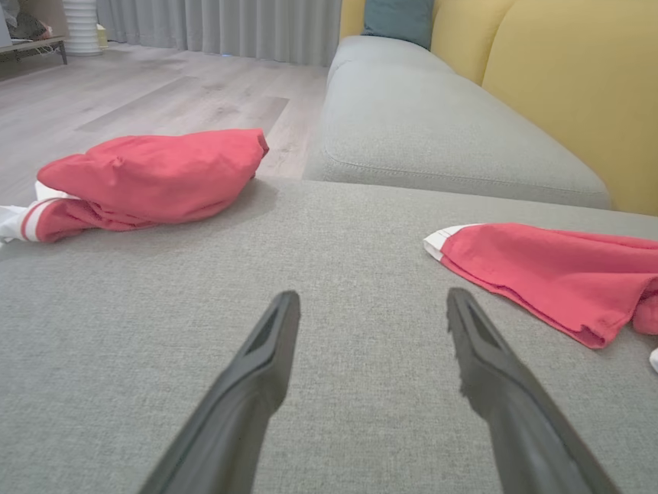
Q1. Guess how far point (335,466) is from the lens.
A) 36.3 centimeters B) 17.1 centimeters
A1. B

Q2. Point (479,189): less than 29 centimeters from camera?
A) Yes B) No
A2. B

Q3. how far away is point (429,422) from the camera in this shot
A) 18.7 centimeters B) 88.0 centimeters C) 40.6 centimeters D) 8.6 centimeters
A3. A

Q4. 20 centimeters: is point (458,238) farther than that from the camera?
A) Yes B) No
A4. A

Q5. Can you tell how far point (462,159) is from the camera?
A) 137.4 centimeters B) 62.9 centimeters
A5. B

